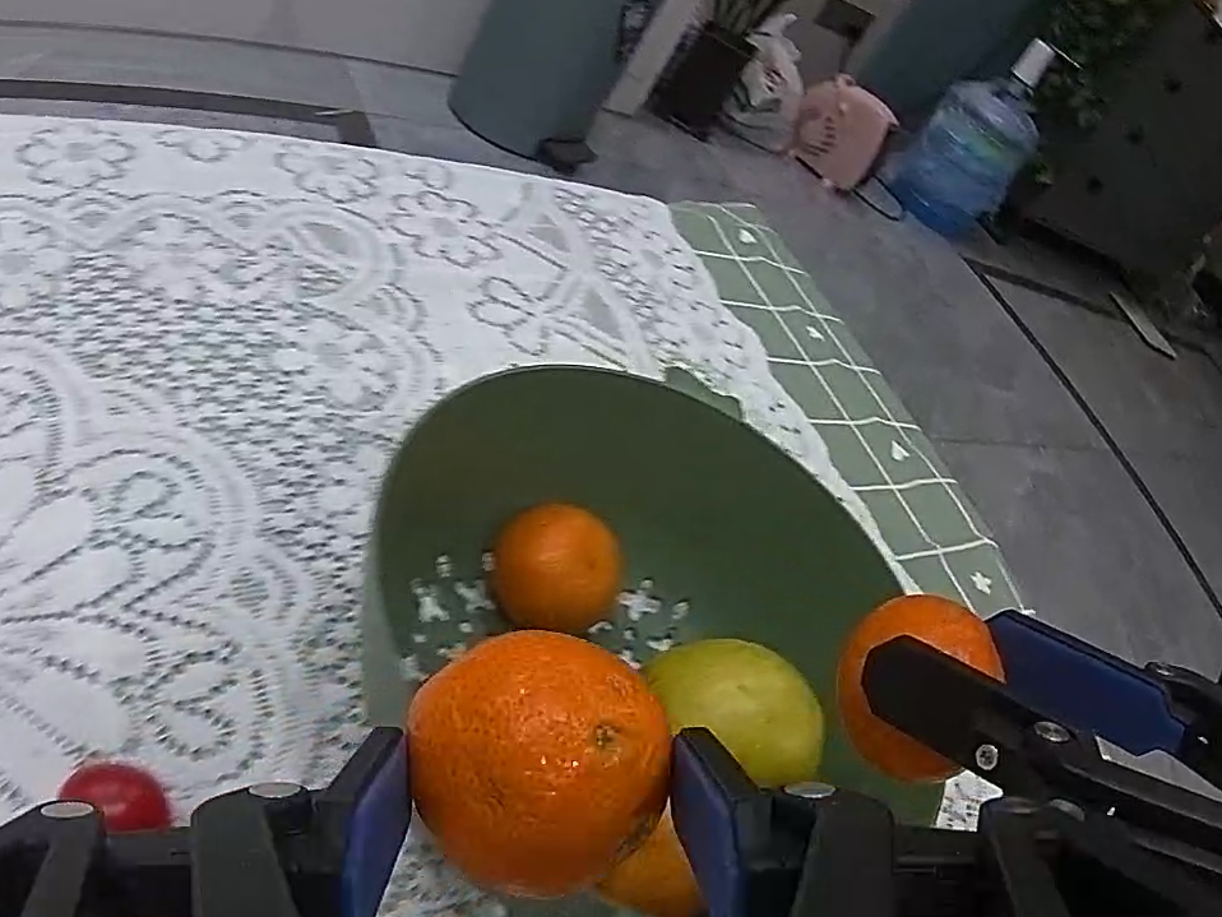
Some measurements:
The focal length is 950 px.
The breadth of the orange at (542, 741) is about 4.1 centimeters.
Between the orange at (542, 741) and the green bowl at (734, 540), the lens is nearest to the orange.
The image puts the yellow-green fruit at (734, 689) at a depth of 29.2 centimeters.
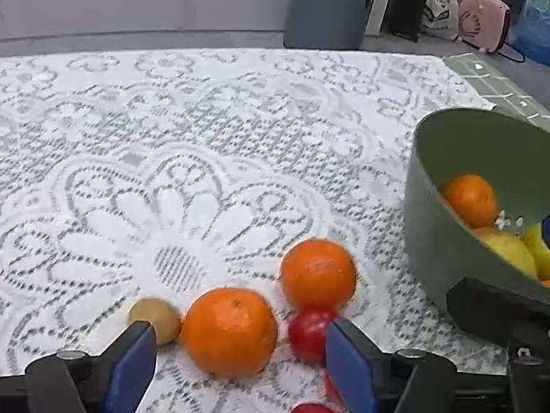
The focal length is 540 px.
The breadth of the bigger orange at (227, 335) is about 4.6 centimeters.
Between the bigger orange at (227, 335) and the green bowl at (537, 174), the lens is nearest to the bigger orange.
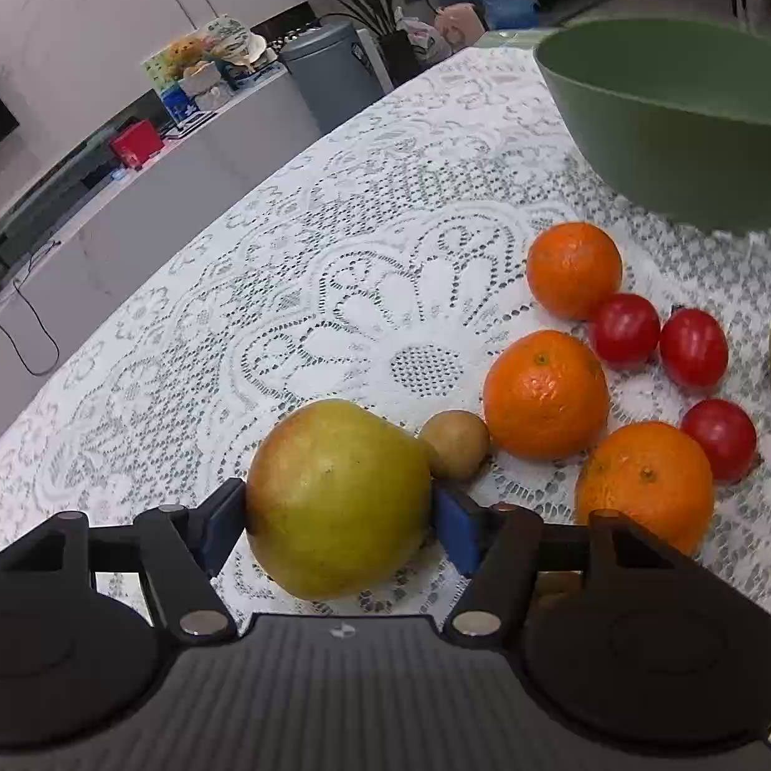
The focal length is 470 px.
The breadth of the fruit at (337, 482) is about 5.4 centimeters.
